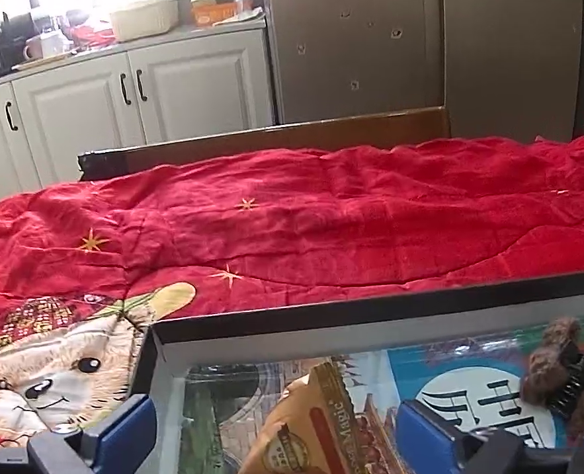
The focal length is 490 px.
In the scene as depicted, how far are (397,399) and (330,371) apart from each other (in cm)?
6.0

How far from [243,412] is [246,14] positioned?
1593mm

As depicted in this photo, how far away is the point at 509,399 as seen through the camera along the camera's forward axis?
0.22 meters

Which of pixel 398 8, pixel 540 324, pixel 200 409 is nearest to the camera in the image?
pixel 200 409

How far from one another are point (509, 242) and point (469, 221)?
36mm

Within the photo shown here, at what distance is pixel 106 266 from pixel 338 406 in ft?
0.81

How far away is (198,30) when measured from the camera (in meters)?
1.52

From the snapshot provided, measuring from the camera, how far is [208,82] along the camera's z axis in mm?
1585

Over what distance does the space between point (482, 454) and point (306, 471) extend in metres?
0.10

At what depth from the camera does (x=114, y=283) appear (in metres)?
0.34

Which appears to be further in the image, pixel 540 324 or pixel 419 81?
pixel 419 81

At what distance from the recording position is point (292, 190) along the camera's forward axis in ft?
1.42

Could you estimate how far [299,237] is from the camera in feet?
1.21

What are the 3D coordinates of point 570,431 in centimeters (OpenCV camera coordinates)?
(13.2, 8.7, 19.1)

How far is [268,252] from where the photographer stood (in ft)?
1.17

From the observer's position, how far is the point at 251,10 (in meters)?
1.60

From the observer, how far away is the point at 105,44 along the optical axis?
60.89 inches

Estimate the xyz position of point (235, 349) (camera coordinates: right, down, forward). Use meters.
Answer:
(-0.029, 0.058, 0.248)

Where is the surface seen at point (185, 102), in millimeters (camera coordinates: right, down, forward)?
(-358, -463, 1608)

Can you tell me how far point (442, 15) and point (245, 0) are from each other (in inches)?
28.56

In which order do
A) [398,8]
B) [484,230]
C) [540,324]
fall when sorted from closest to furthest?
1. [540,324]
2. [484,230]
3. [398,8]

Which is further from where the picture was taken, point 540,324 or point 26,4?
point 26,4

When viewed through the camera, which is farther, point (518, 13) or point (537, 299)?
point (518, 13)
